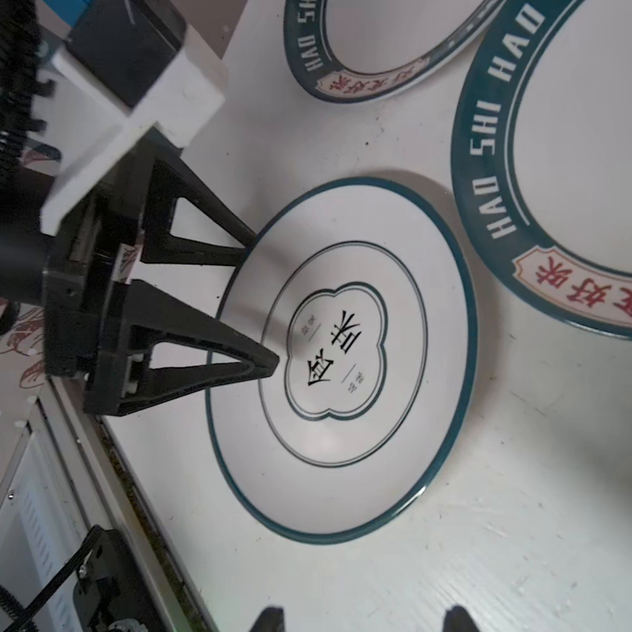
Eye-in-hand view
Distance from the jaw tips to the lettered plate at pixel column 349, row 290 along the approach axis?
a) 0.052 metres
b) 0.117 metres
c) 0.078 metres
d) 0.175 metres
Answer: d
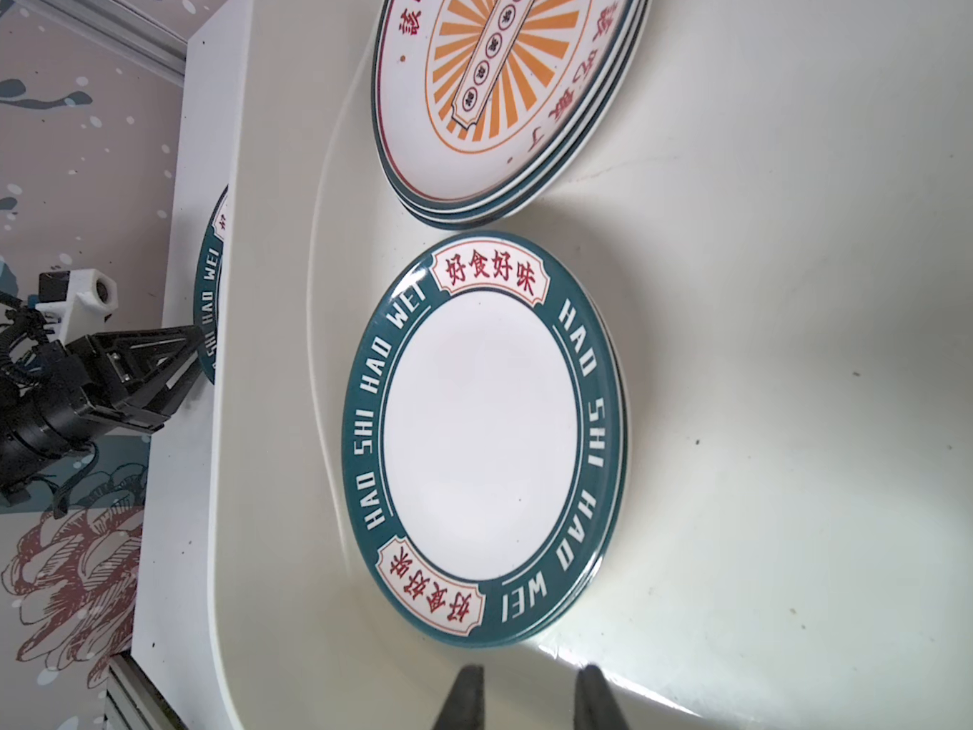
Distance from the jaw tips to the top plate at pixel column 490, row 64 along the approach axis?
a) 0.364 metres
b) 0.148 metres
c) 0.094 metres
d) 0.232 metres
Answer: d
